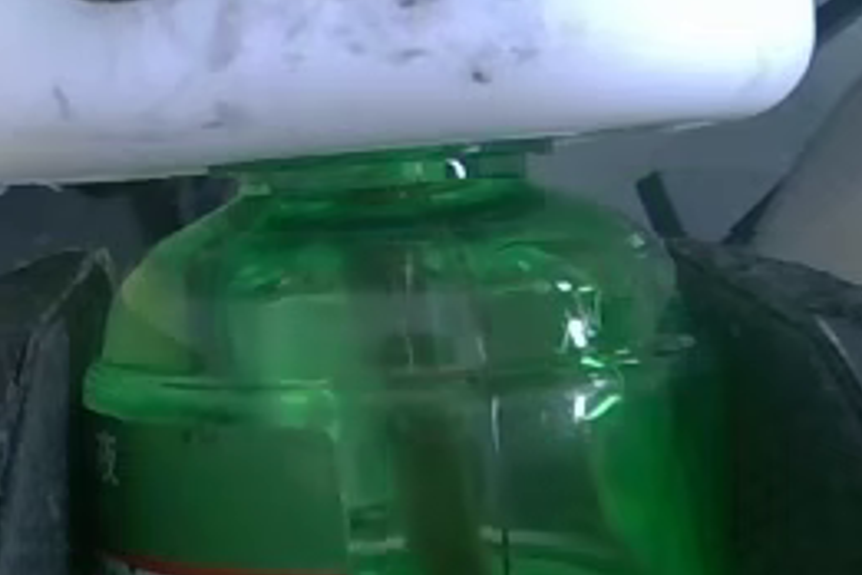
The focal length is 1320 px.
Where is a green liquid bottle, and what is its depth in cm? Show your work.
Pixel: (397, 523)
Endpoints: (96, 531), (704, 468)
Apparent span = √((704 − 96)² + (531 − 468)²) = 611 px
Actual span ≈ 3.6 cm
Depth = focal length × actual span / apparent span = 1320 × 3.6 / 611 = 7.8 cm
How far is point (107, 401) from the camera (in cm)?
7.8
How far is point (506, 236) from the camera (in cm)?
7.6
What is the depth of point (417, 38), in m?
0.07
